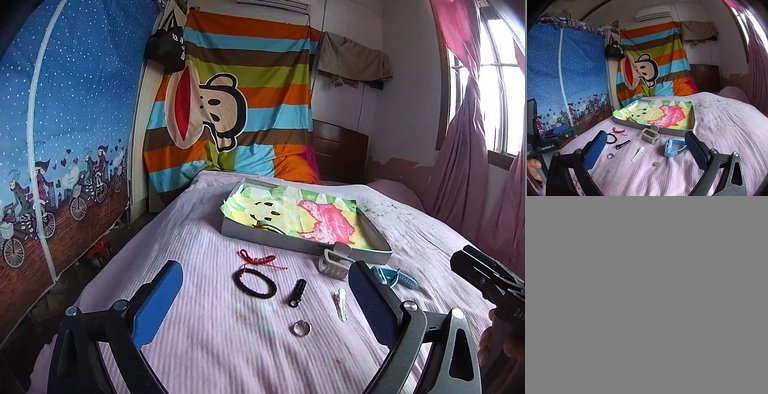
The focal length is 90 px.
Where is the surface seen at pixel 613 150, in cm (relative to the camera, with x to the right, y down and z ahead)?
(-10.1, 14.2, 25.5)

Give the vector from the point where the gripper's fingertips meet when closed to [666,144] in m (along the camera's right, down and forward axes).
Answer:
(0.057, 0.071, 0.105)

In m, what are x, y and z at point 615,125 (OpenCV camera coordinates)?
(-0.131, 0.090, 0.382)

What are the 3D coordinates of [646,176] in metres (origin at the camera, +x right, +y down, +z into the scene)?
(0.002, 0.170, 0.173)

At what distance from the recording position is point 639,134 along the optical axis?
1.073ft

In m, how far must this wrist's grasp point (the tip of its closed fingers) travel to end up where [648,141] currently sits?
0.18

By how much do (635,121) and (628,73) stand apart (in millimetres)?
1243

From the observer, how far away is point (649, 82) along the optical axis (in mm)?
1507

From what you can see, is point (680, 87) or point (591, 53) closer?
point (591, 53)

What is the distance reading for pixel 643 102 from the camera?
1.950 feet

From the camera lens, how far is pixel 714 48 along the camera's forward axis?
118.7 centimetres

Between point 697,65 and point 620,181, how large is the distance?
1.85 metres

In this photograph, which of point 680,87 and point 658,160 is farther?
point 680,87

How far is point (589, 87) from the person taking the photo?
0.92 metres

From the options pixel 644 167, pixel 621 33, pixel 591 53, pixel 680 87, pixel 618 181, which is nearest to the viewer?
pixel 618 181

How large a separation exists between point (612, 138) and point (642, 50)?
1685 mm

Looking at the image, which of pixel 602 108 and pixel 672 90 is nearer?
pixel 602 108

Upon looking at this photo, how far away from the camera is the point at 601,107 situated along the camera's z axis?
1113 millimetres

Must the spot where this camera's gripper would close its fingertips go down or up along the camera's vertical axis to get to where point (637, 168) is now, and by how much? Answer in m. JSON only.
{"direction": "down", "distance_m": 0.126}

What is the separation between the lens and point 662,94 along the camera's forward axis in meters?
1.31

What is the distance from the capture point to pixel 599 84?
1054mm

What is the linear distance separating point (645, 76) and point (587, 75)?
93.5 cm

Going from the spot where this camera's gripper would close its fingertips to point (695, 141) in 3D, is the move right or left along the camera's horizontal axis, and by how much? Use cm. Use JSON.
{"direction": "right", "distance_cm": 4.8}

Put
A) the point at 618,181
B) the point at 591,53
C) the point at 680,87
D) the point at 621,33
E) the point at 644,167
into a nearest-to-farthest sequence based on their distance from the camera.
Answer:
the point at 618,181 < the point at 644,167 < the point at 591,53 < the point at 680,87 < the point at 621,33

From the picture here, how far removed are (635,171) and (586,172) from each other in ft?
0.61

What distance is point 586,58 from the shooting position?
81.4 cm

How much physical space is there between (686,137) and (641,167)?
0.561 ft
